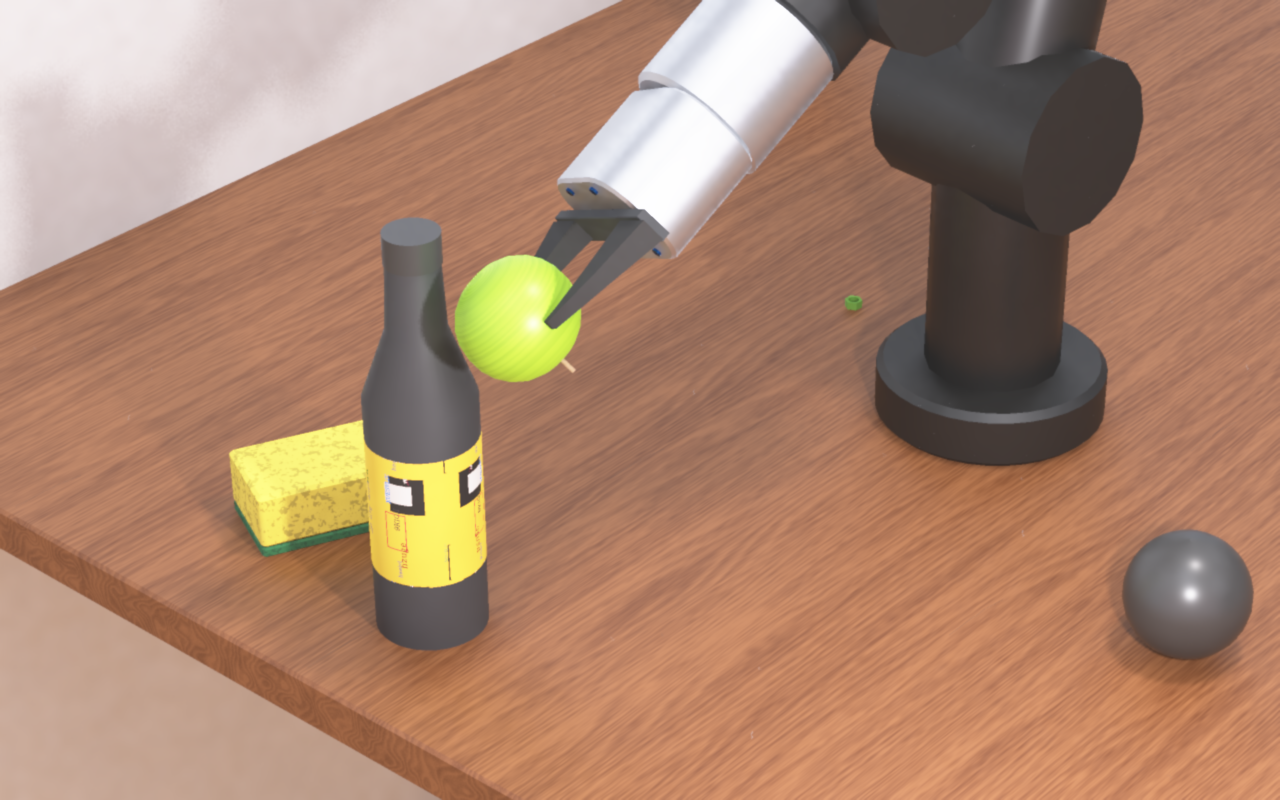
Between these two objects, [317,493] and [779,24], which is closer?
[779,24]

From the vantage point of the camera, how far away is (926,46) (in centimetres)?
146.1

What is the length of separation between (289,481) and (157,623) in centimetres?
10.4

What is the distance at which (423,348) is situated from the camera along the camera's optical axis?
4.769 feet

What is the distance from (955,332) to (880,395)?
6.6cm

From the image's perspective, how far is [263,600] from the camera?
5.159ft

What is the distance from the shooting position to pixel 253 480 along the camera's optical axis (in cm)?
160.3

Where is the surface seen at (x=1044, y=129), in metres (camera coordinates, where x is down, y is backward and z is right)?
(-0.145, -1.569, 0.216)

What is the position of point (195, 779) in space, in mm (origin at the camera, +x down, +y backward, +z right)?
(282, -2181, -330)

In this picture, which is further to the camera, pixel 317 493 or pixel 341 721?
pixel 317 493

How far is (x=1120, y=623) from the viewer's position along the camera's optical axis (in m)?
1.546

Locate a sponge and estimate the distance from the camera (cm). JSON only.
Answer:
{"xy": [302, 489], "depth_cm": 159.6}

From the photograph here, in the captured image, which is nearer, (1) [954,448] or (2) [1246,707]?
(2) [1246,707]

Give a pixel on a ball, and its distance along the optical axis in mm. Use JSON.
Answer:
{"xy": [1187, 594], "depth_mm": 1478}

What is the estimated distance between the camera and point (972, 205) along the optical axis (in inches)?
64.09

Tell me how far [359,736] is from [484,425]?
28.0 centimetres

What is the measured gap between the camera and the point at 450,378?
146.3 cm

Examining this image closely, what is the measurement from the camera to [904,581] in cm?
158.2

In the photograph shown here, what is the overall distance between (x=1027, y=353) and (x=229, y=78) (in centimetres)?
60.5
